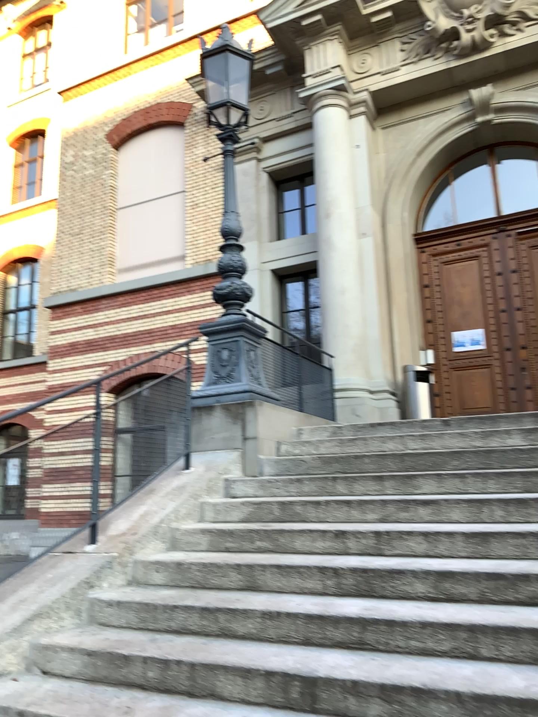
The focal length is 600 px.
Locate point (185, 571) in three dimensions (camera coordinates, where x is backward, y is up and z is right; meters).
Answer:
(-3.22, -1.19, -0.45)

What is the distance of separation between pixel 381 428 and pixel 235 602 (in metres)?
2.50

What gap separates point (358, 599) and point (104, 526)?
1.65m

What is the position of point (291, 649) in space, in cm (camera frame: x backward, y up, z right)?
(-244, -122, 10)

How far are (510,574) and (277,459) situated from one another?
2.21 meters

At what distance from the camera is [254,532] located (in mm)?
3455

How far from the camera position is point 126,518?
3.72 metres

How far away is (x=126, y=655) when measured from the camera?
2.53m

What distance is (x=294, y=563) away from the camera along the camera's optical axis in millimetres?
3057

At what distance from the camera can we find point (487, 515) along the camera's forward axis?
10.4 feet

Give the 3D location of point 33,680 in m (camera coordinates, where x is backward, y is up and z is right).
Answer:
(-2.53, -1.40, -0.99)

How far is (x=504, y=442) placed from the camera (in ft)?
13.2

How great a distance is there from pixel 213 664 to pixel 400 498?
156 cm

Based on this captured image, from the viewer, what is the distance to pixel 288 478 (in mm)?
4141

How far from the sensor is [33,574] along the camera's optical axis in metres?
3.15

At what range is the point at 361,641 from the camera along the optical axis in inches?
94.2

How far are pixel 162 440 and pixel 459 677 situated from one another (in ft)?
8.27
